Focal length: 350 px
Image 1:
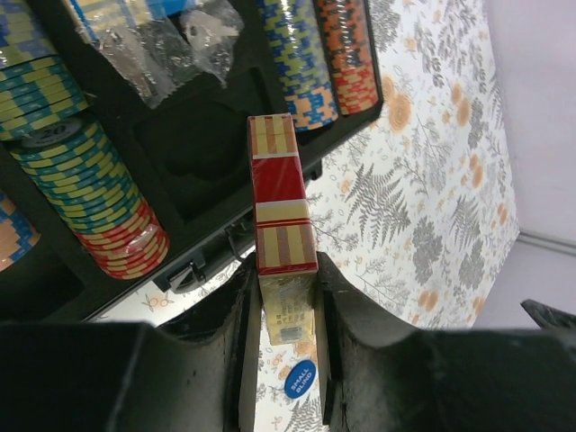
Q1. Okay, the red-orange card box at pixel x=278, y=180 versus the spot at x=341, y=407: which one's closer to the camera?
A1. The spot at x=341, y=407

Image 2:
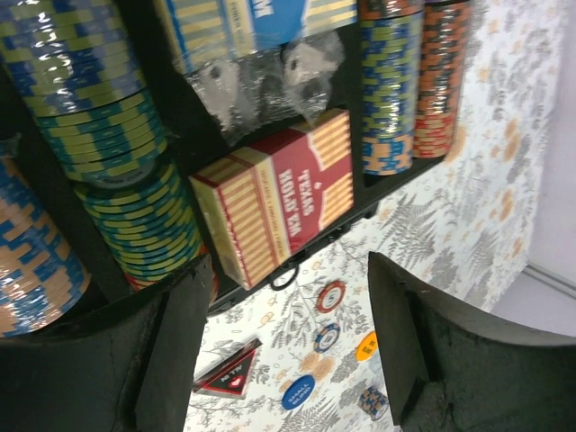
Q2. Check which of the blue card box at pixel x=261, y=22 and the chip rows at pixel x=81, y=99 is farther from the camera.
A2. The blue card box

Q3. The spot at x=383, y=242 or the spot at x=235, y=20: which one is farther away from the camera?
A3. The spot at x=383, y=242

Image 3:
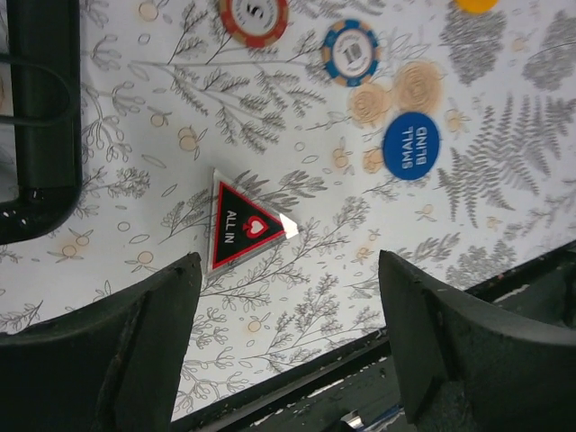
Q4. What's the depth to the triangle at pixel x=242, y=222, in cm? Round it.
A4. Approx. 22 cm

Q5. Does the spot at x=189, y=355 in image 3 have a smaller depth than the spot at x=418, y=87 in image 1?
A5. Yes

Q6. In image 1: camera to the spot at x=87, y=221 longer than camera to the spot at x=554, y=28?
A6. No

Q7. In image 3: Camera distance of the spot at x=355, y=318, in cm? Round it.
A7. Approx. 28 cm

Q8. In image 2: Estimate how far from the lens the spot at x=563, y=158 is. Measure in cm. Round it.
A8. Approx. 60 cm

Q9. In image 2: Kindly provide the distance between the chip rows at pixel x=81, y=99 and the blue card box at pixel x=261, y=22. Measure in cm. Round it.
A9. Approx. 7 cm

